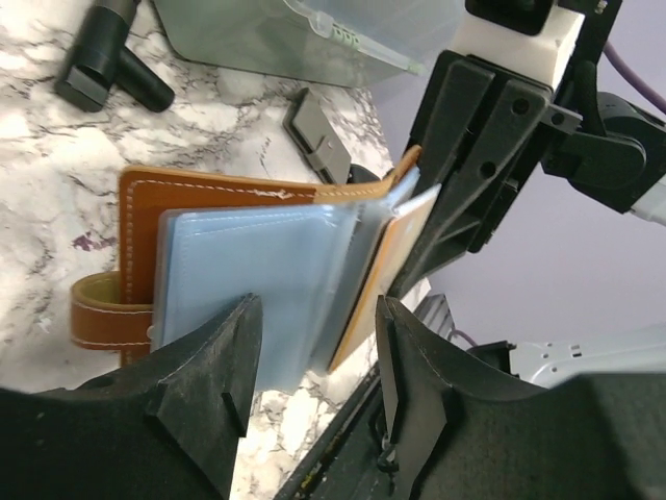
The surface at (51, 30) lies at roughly 23.1 cm from the camera.
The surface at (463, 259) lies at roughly 75.5 cm from the camera.
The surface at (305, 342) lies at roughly 17.1 cm from the camera.
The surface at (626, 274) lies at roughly 64.5 cm from the camera.
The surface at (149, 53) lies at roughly 29.1 cm from the camera.
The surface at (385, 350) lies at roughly 12.8 cm from the camera.
